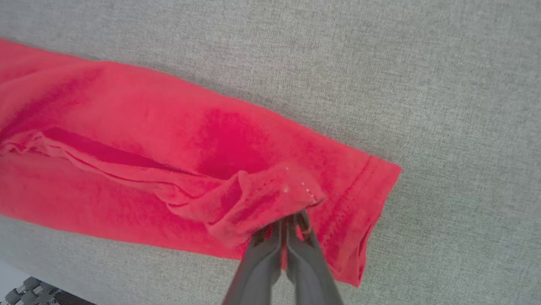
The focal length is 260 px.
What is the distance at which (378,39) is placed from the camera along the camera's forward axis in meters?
0.15

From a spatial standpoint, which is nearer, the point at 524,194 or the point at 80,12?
the point at 524,194

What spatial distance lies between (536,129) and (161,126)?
0.21 metres

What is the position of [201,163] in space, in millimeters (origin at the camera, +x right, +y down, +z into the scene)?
(-38, 6, 143)

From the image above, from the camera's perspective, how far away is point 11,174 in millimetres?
186

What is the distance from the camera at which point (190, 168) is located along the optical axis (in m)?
0.14

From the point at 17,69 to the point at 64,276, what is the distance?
0.548 ft

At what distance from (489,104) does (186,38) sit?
0.19 m

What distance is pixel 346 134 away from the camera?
0.503 ft

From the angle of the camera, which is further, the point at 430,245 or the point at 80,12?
the point at 80,12

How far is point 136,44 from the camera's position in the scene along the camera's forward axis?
0.18 meters

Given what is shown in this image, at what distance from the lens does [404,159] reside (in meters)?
0.15

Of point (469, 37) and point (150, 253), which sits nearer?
point (469, 37)

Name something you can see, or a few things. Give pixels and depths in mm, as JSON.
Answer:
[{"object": "stitched hem", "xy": [364, 203], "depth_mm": 137}]

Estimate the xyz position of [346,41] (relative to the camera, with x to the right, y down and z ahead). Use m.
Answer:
(0.046, -0.067, 0.154)

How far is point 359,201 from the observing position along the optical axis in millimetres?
137

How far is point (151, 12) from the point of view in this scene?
0.575 feet

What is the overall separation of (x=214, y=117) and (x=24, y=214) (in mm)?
172
